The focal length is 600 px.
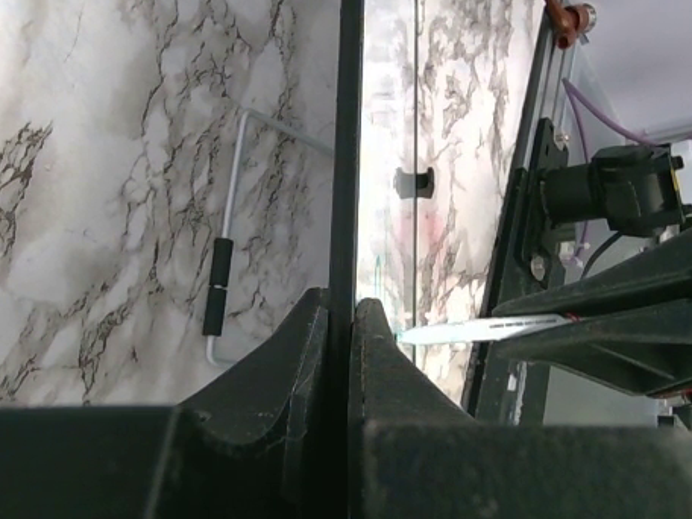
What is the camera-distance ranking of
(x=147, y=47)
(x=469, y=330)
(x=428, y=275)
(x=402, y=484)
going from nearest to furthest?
1. (x=402, y=484)
2. (x=469, y=330)
3. (x=147, y=47)
4. (x=428, y=275)

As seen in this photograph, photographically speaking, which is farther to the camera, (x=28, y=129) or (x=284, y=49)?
(x=284, y=49)

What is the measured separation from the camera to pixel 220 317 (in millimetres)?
332

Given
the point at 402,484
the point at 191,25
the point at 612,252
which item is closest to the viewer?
the point at 402,484

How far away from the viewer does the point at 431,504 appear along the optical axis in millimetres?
39

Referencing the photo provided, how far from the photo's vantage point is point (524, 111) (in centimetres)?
67.1

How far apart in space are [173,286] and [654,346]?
0.23 meters

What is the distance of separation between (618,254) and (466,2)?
43.6 centimetres

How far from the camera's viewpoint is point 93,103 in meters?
0.29

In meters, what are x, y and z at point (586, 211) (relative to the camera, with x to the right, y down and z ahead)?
(0.260, -0.052, 0.631)

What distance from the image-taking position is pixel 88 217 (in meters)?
0.28

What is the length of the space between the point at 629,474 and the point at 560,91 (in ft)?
2.61

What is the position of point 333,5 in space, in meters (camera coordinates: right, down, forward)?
(-0.009, -0.187, 0.429)

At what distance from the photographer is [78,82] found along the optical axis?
0.28m

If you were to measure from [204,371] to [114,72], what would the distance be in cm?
16.1

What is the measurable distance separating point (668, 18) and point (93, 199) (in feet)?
2.68

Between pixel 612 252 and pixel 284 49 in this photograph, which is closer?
pixel 284 49

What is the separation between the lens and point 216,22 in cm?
34.9

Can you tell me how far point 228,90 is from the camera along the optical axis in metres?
0.35

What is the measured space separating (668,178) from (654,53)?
38.3 cm

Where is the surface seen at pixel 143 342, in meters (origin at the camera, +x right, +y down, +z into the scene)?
(-0.100, 0.041, 0.297)

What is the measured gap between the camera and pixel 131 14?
307 millimetres

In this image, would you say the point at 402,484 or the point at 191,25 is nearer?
the point at 402,484
